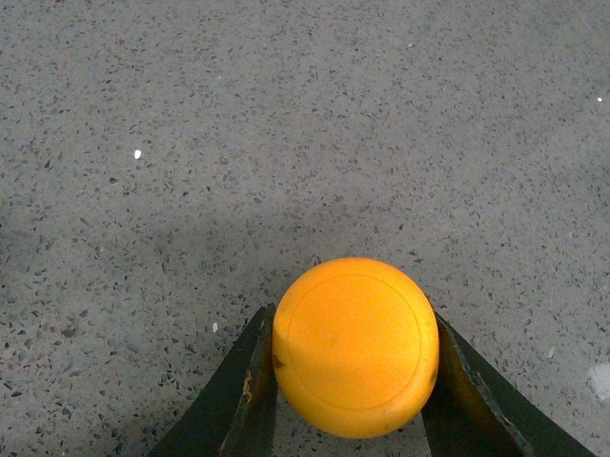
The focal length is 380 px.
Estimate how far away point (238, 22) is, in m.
0.219
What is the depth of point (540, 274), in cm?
18.5
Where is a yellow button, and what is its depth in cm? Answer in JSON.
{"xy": [355, 345], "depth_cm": 8.0}
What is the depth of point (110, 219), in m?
0.157
